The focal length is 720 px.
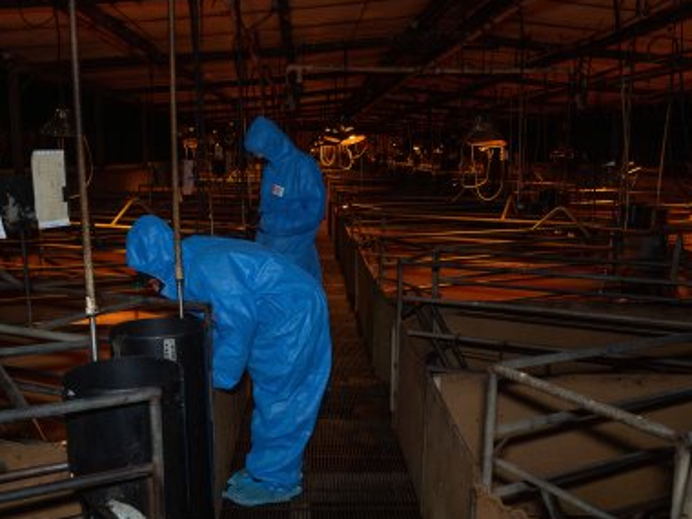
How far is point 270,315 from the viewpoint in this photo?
14.4ft

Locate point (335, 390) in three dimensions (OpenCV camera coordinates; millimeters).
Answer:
(-98, 1267, 6802)

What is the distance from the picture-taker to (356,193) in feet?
67.8

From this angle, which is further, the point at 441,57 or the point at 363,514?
the point at 441,57

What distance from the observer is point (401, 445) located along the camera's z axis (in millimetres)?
5427

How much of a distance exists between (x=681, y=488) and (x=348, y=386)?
5003mm

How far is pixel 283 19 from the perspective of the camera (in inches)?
392

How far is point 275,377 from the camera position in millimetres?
4493

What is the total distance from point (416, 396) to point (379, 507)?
0.77 meters

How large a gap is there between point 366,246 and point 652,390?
5.46m

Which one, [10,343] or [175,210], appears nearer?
[175,210]

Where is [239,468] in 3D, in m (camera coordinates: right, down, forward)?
(-0.81, 1.59, 5.33)

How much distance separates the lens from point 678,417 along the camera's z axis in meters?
4.90

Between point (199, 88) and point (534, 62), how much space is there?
8508mm

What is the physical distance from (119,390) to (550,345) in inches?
198

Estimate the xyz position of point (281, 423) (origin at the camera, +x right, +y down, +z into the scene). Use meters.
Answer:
(-0.42, 1.06, 4.53)

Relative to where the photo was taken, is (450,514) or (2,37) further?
(2,37)

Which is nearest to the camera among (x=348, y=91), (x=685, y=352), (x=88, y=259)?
(x=88, y=259)

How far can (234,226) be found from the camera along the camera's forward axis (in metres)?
9.40

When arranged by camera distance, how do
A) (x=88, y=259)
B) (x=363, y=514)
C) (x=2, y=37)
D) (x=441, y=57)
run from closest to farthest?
(x=88, y=259)
(x=363, y=514)
(x=2, y=37)
(x=441, y=57)

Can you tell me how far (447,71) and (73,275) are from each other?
610 centimetres

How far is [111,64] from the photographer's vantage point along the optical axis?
41.2ft

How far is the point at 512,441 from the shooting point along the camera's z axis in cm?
463
